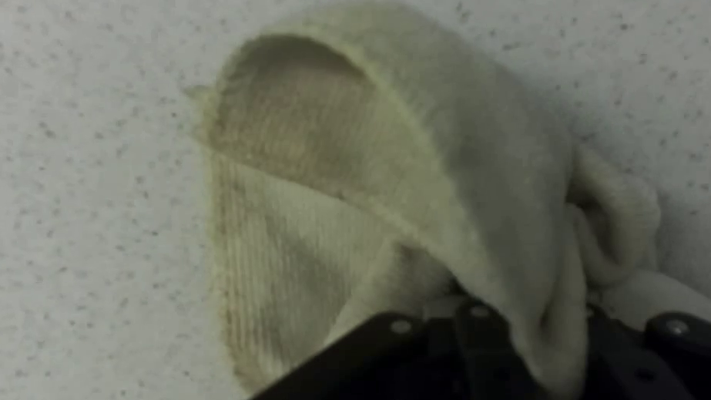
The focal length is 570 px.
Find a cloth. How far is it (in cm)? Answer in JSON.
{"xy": [410, 189], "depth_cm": 14.5}
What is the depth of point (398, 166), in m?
0.148
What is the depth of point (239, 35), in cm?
15.4
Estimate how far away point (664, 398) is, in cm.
9.2
